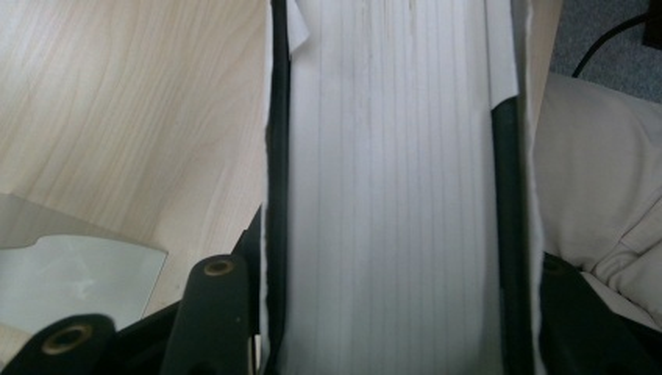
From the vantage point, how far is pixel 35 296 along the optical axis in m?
0.25

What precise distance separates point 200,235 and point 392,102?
0.734 feet

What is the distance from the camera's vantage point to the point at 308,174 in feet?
0.23

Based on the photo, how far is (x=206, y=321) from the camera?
0.191ft

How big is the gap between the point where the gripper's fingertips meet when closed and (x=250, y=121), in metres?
0.19

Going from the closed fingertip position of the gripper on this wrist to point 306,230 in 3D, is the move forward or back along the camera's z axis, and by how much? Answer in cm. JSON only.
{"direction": "back", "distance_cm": 4.3}

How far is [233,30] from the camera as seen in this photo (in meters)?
0.29

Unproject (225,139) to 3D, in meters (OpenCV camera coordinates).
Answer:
(-0.084, -0.038, 0.271)

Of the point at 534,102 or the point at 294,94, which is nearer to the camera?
the point at 294,94

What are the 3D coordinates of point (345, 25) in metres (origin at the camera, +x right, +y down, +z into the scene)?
(0.003, -0.035, 0.074)

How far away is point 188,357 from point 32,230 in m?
0.29

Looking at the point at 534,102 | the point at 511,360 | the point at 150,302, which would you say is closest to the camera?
the point at 511,360

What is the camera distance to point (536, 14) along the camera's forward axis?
0.29 metres

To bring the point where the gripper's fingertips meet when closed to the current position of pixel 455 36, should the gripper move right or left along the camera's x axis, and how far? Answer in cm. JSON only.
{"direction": "right", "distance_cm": 1.7}

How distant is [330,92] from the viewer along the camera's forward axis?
0.236ft

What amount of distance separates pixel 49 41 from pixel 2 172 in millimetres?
116

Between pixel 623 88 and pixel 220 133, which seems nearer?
pixel 220 133

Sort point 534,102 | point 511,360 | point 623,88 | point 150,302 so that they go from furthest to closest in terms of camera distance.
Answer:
1. point 623,88
2. point 534,102
3. point 150,302
4. point 511,360

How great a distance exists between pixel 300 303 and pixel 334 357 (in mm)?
12

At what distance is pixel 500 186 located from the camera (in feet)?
0.22

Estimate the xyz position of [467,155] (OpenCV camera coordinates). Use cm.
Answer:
(2.7, -0.6, 6.8)

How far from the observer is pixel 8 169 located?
0.872 ft

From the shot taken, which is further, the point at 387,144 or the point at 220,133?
the point at 220,133

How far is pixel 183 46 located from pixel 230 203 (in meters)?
0.14

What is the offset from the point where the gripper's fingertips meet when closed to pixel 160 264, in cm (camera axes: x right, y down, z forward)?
(-13.8, 5.0, 13.9)

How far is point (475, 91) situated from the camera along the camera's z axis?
70mm
